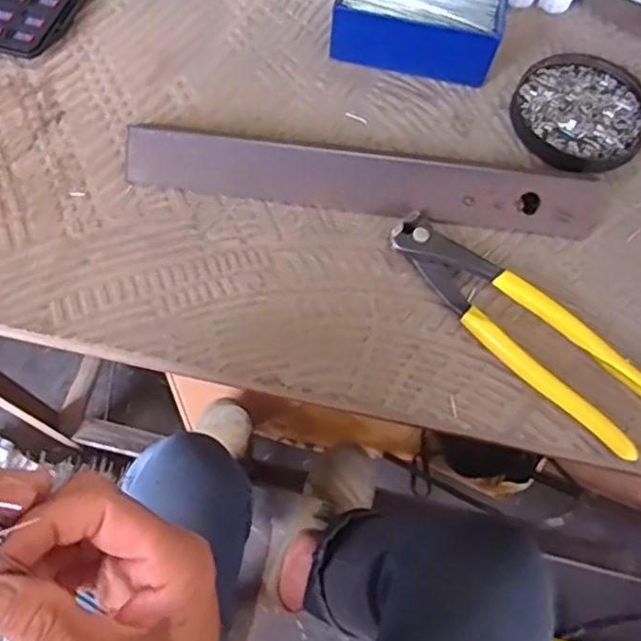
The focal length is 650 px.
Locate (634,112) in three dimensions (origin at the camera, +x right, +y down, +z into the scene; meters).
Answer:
(0.205, -0.138, 0.433)

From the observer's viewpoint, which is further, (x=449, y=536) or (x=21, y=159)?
(x=449, y=536)

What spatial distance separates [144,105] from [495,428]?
0.987 feet

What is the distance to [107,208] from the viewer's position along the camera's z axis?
1.287 ft

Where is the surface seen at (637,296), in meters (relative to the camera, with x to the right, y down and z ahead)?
(0.180, -0.016, 0.392)

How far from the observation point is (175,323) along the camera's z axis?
1.203ft

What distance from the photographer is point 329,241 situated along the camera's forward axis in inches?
15.46

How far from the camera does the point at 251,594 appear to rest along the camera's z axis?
3.471ft

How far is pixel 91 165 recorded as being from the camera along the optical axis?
40.4 centimetres

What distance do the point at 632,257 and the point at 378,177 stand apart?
0.157m

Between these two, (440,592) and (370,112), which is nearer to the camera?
(370,112)

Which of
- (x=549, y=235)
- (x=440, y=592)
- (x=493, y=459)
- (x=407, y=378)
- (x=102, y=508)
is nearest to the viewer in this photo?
(x=102, y=508)

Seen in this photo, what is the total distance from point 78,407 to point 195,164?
0.713 m

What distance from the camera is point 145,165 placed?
1.292 ft

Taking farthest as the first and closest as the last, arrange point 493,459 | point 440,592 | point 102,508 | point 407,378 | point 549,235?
point 493,459, point 440,592, point 549,235, point 407,378, point 102,508

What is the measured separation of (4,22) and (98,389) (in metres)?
0.780

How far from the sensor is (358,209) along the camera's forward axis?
1.311ft

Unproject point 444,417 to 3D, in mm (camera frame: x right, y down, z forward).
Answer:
(64, 49, 357)

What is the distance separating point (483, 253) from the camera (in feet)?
1.303

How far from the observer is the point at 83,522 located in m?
0.229

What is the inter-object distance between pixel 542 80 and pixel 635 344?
0.186 meters

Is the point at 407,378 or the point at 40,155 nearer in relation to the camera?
the point at 407,378

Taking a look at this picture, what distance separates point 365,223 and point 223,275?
92 millimetres
